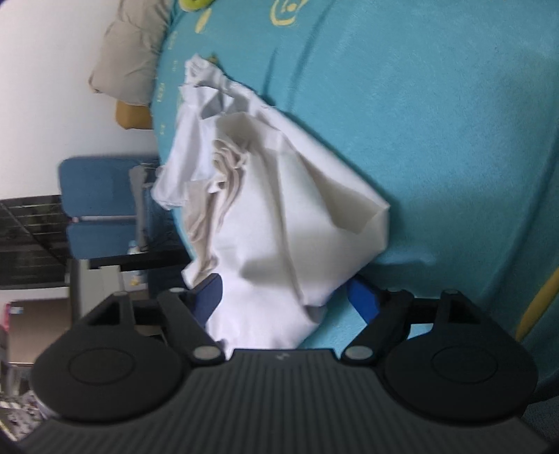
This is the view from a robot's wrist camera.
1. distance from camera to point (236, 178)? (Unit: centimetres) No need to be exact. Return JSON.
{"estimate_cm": 22}
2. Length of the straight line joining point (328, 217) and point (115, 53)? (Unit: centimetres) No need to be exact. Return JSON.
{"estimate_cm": 116}
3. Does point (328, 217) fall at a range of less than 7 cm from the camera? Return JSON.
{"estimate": false}
